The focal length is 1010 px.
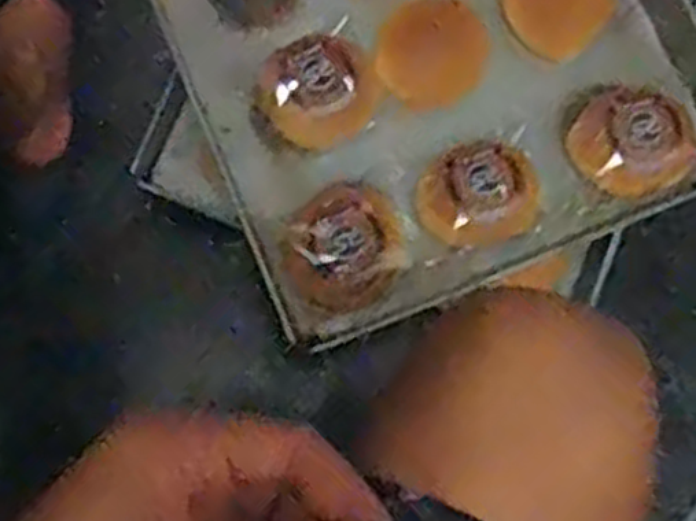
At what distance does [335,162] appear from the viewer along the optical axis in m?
0.897

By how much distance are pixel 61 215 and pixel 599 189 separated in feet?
1.585

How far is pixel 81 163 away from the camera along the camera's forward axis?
3.022ft

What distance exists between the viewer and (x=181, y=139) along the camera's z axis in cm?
93.7

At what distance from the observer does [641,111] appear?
86.3 cm

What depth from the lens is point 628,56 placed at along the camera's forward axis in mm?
950

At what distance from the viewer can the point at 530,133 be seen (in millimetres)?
933

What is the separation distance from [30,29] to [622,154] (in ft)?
1.755

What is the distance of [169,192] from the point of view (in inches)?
37.06

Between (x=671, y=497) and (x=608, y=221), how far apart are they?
0.283 meters

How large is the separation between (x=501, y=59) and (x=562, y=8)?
7.6 centimetres

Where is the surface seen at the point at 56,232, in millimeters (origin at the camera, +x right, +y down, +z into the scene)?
(-270, -26, 921)

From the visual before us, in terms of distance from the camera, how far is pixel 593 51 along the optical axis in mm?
949

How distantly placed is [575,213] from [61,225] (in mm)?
464

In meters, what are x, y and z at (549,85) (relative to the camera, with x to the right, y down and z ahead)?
(0.187, -0.163, 0.942)

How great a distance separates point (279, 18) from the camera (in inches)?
36.51

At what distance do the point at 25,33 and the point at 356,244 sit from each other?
359 mm

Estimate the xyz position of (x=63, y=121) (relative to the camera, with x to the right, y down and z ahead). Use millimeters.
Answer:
(-262, -129, 914)
